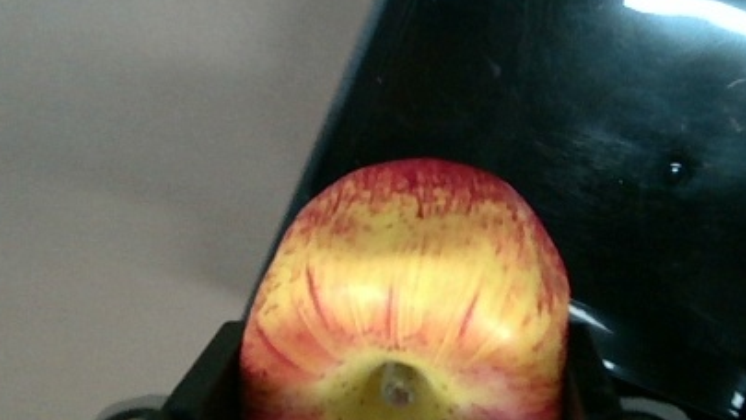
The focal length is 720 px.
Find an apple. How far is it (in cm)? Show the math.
Pixel: (402, 352)
Edges: (242, 350), (564, 350)
Size in pixels = 564 - 242 = 322 px
Actual size ≈ 6.1 cm
Distance = focal length * actual size / size in pixels = 720 * 6.1 / 322 = 13.6 cm
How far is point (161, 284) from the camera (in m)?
0.357
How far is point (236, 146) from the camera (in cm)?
34.5
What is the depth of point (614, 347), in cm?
36.4
